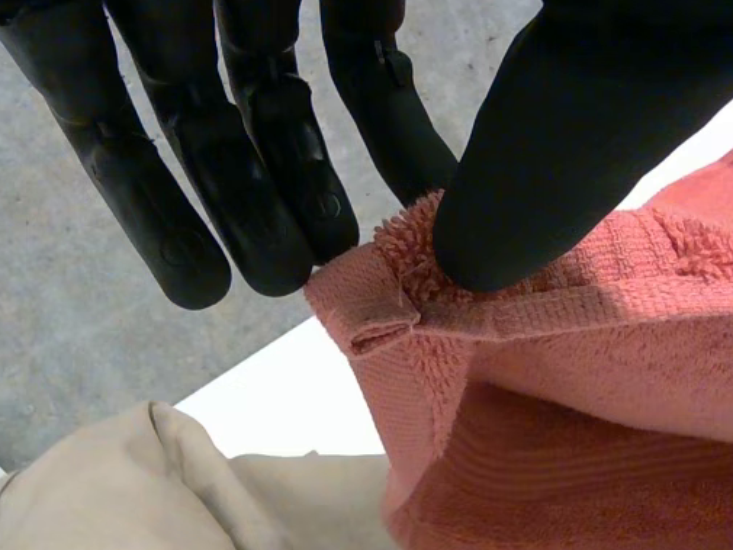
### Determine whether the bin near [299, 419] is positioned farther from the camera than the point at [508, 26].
I can't spot any bin.

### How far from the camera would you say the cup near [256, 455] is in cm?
The camera can't see the cup from here.

